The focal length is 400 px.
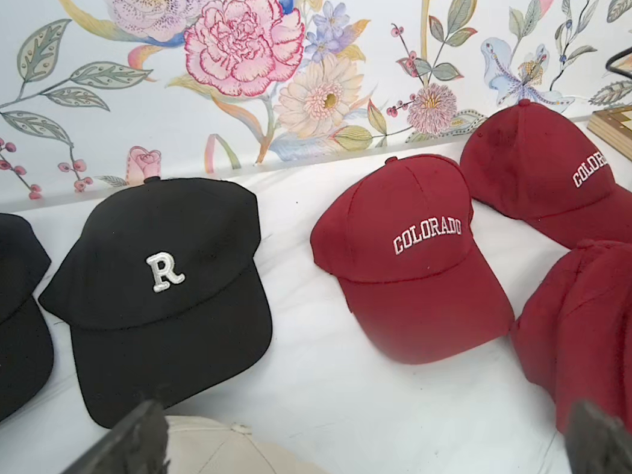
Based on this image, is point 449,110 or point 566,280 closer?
point 566,280

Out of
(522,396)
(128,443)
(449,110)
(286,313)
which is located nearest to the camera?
(128,443)

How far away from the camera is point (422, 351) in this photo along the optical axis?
361 mm

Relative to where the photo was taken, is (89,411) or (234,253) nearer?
(89,411)

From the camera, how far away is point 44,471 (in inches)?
13.74

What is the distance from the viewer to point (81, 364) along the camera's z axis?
0.396m

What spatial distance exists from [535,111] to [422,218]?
0.805 ft

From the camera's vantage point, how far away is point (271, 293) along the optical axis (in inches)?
17.46

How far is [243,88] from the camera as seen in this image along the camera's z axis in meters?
0.563

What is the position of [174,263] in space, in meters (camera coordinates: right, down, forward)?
(-0.124, 0.020, 0.389)

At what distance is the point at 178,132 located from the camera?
587 mm

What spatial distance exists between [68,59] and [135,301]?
0.307 m

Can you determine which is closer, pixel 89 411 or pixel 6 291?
pixel 89 411

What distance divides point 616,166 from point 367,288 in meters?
0.449

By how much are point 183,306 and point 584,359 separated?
13.29 inches

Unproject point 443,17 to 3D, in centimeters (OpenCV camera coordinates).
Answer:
(18.8, -30.2, 55.1)

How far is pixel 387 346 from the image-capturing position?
14.84 inches

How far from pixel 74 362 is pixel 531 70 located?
2.375ft

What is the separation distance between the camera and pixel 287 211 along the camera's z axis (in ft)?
1.743

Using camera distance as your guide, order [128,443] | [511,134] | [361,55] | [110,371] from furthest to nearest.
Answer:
[361,55], [511,134], [110,371], [128,443]

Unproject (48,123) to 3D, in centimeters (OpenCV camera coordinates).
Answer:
(-33.3, -13.7, 55.0)

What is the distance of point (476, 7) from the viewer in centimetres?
55.0

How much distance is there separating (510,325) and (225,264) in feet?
0.928
